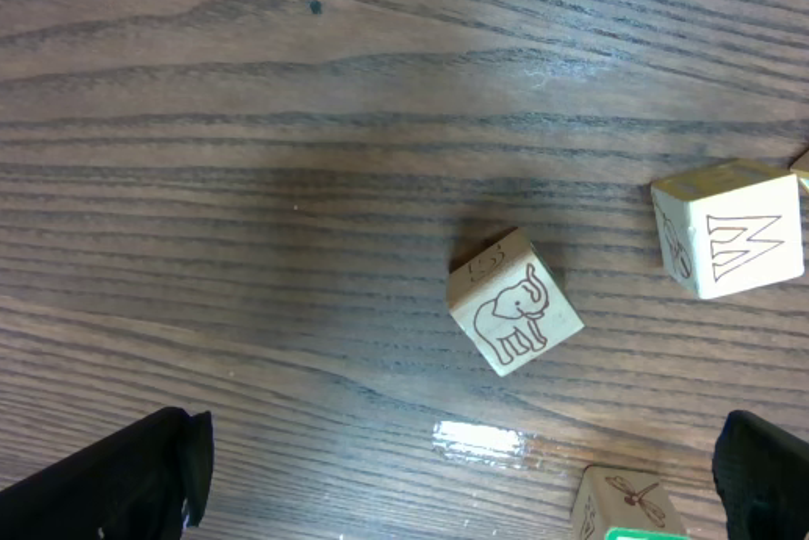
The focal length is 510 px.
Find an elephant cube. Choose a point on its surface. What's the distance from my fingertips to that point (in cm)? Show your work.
Where the fingertips would meet: at (439, 439), depth ≈ 9.5 cm
Elephant cube: at (514, 302), depth ≈ 14.8 cm
Ahead = object depth - fingertip depth = 14.8 - 9.5 = 5.3 cm
Right of the fingertips ≈ 2.1 cm
Down from the fingertips ≈ -2.1 cm
Total distance = √(ahead² + right² + down²) = √(5.3² + 2.1² + (-2.1)²) = 6.1 cm
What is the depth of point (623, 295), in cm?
18.1
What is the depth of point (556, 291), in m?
0.147
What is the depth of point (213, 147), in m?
0.167
